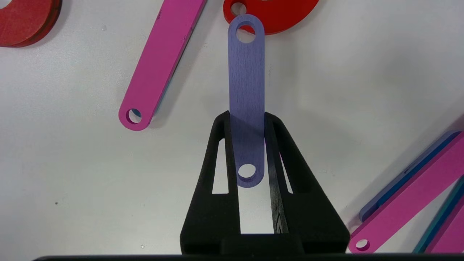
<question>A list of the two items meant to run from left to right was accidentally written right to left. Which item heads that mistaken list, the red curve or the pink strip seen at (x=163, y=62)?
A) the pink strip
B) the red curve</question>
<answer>B</answer>
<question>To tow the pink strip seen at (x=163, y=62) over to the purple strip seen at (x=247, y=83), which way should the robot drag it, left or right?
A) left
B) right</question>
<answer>B</answer>
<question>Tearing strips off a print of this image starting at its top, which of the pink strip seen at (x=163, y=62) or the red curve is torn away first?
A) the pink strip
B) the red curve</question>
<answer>B</answer>
